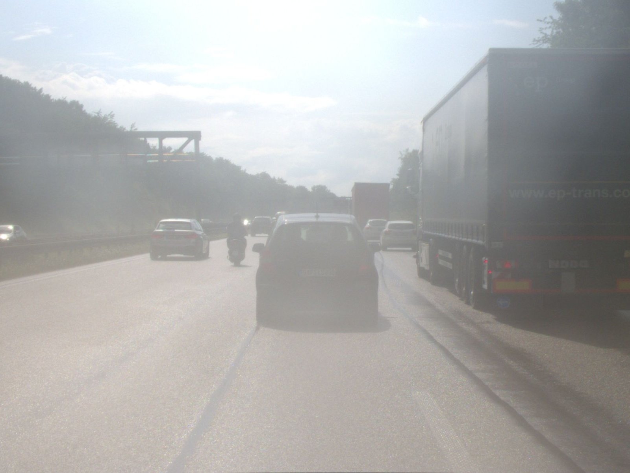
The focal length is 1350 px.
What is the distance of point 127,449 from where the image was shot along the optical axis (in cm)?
880

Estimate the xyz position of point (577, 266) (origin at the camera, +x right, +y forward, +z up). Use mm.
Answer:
(3790, 19461, -428)

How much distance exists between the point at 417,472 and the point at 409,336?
9138 millimetres

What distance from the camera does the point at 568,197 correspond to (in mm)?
19224

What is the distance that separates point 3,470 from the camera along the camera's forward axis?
26.4 ft

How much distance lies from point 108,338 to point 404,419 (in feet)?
23.6

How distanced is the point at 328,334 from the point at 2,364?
5499 millimetres

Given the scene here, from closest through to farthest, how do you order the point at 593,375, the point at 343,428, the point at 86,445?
the point at 86,445 < the point at 343,428 < the point at 593,375

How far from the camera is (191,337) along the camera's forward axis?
16.7m

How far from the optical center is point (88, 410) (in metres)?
10.5

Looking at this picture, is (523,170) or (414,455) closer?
(414,455)

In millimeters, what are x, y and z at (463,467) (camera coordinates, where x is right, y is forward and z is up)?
(900, 8171, -1391)

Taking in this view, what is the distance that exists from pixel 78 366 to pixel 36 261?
22.6m

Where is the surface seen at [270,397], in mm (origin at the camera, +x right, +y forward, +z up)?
(-373, 11409, -1346)

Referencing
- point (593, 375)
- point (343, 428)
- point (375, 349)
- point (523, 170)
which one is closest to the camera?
point (343, 428)

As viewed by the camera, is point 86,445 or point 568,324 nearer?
point 86,445

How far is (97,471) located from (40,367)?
18.4 ft

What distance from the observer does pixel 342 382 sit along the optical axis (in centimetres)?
1240

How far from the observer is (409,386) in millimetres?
12014

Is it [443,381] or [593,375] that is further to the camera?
[593,375]

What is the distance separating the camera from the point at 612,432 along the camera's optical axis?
31.4ft

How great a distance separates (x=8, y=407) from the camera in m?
10.7

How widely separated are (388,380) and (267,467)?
4.46m
